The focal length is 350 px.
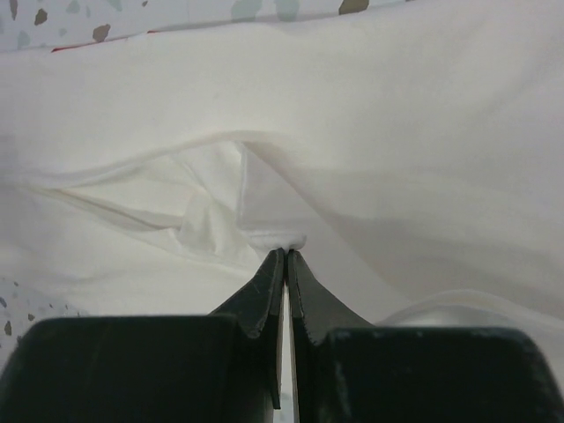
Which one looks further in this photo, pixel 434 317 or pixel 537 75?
pixel 434 317

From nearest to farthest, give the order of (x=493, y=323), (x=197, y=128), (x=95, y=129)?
1. (x=493, y=323)
2. (x=197, y=128)
3. (x=95, y=129)

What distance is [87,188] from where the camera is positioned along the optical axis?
30.8 cm

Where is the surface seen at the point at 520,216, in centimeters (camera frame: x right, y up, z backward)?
(11.3, 0.0, -16.7)

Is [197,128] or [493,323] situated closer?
[493,323]

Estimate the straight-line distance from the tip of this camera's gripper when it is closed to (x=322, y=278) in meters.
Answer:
0.072

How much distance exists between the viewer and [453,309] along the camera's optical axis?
7.31 inches

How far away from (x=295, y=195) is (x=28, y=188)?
0.304 meters

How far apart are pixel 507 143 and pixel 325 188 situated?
9.5cm

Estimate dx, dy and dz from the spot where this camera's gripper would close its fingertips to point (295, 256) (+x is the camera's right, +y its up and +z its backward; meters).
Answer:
(0.004, 0.003, 0.018)

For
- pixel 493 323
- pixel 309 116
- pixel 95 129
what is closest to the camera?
pixel 493 323

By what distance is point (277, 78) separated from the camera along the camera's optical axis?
0.208 meters

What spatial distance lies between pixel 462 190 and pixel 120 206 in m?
0.259

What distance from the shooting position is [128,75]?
0.260 metres

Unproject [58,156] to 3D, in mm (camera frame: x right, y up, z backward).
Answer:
(-214, 56, -318)

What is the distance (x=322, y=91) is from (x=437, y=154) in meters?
0.073

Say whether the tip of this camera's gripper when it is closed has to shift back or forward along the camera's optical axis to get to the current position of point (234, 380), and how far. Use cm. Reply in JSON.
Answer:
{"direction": "back", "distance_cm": 11.2}

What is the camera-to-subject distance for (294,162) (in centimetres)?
21.2

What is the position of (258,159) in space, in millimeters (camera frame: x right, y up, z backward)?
(-19, 36, -218)

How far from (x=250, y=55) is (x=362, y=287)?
15.7cm

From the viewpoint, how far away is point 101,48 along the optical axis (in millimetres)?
267

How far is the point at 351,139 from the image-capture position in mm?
195

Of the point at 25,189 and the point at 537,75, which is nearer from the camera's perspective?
the point at 537,75

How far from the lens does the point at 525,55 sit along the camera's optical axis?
6.04 inches

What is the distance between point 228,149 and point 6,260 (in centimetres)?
35.3

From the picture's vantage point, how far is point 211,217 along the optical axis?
0.244 meters

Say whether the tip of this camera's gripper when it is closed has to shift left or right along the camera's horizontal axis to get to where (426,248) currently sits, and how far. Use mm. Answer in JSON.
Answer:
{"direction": "right", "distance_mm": 76}
